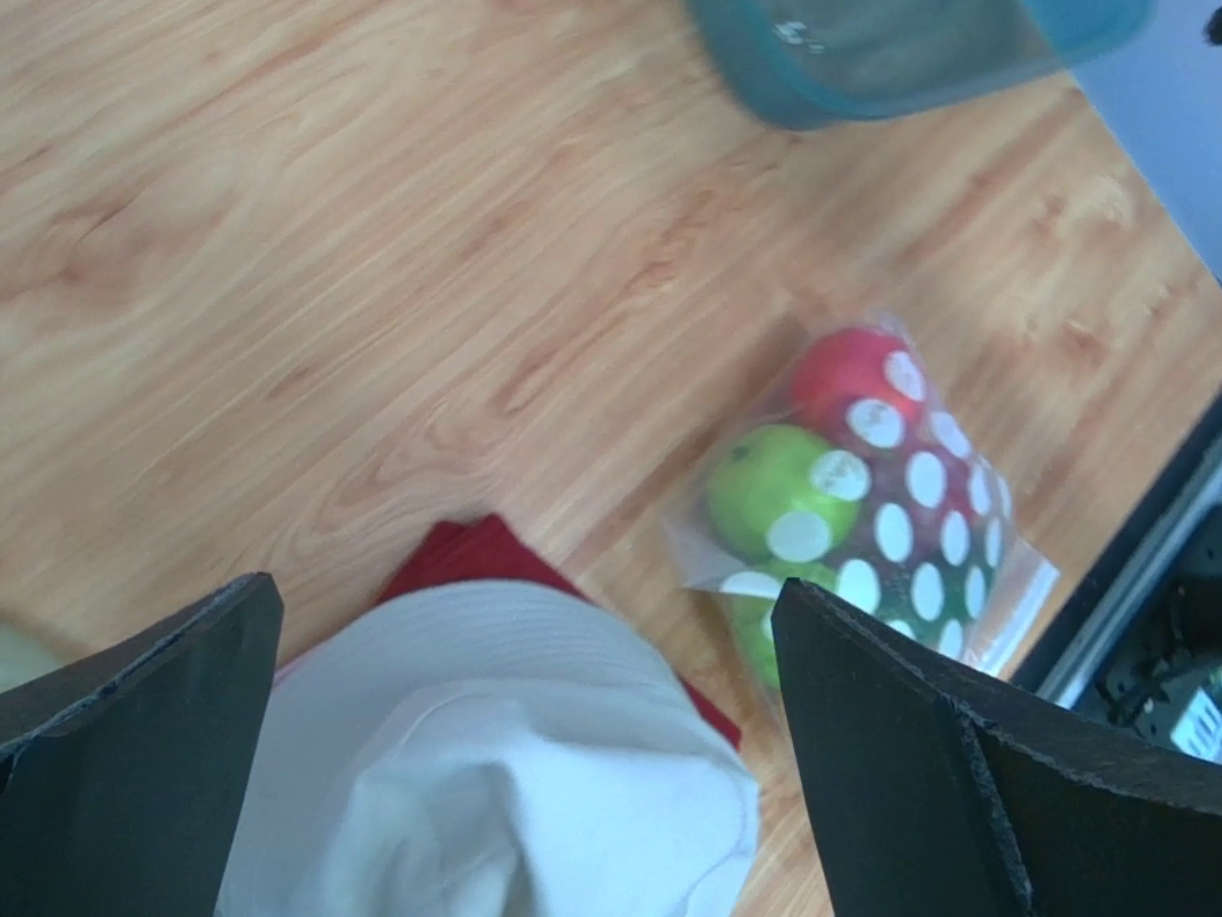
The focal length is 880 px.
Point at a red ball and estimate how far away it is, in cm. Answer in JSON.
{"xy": [860, 385], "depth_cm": 48.2}
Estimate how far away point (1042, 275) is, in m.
0.651
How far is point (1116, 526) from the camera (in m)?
0.643
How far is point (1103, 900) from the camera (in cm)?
6.4
